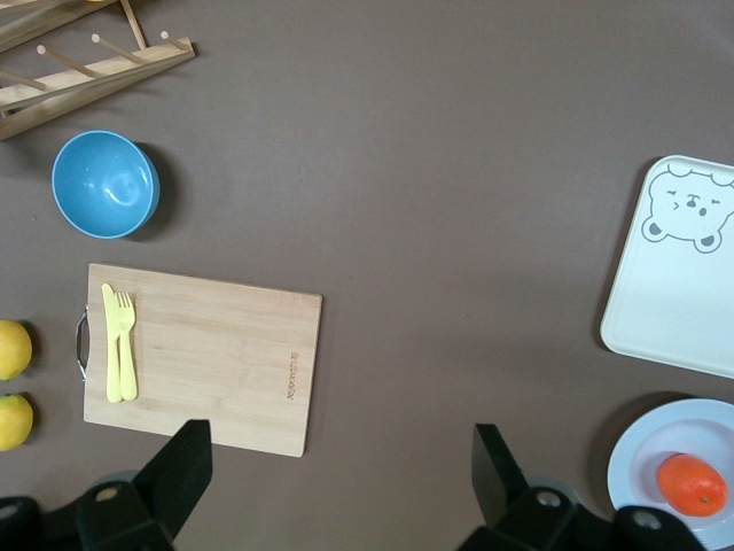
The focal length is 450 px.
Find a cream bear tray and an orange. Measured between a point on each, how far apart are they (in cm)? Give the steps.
Cream bear tray: pixel (669, 315), depth ≈ 59.6 cm
Orange: pixel (689, 482), depth ≈ 58.8 cm
Gap in the image plane ≈ 22.4 cm
Depth gap = 59.6 − 58.8 = 0.8 cm
Total distance = √(gap in the image plane² + depth gap²) = √(22.4² + 0.8²) = 22.4 cm
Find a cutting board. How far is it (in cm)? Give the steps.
Position in the image: (225, 350)
Edges: (89, 345), (312, 376)
Span in pixels = √((312 − 89)² + (376 − 345)²) = 225 px
Real span ≈ 32.5 cm
Distance from the camera = focal length × real span ÷ span in pixels = 450 × 32.5 ÷ 225 = 65.0 cm
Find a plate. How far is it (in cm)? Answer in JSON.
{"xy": [696, 427], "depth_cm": 61.5}
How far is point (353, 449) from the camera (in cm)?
64.6
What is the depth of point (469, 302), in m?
0.610
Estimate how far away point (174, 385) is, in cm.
63.5
